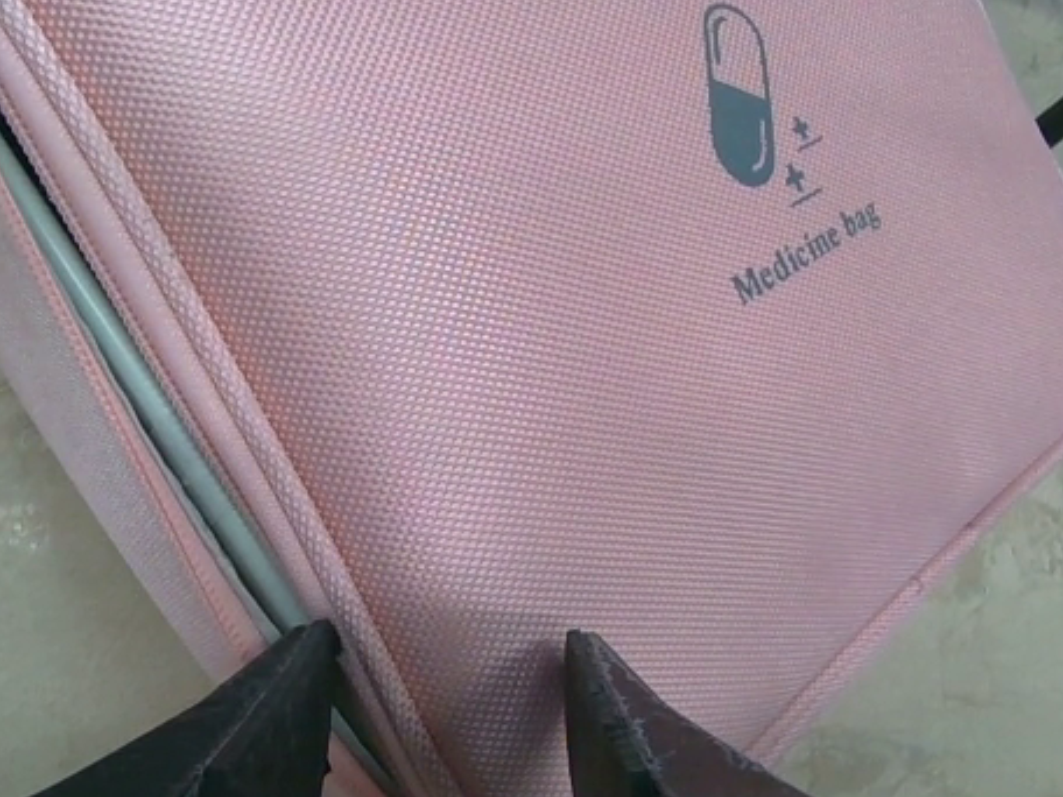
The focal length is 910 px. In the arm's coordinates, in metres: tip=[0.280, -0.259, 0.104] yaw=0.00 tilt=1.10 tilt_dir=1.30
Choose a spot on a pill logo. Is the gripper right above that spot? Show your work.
Pill logo: at (742, 115)
Going straight down, the gripper lands at: (445, 651)
Error right in the image ≈ 0.058 m
Error up in the image ≈ 0.107 m
Image right, in the arm's axes = (cos(yaw), sin(yaw)) = (cos(0.00), sin(0.00)) = (1.000, 0.000)
Image up, in the arm's axes = (-sin(yaw), cos(yaw)) = (0.000, 1.000)
Move = error right × image right + error up × image up = 0.058 × (1.000, 0.000) + 0.107 × (0.000, 1.000) = (0.058, 0.107) m
Target = tip + move = (0.280, -0.259) + (0.058, 0.107) = (0.338, -0.152) m
Distance to move = √(0.058² + 0.107²) = 0.122 m
Lined up (within 0.02 m)? 0.122 ≥ 0.02, so no
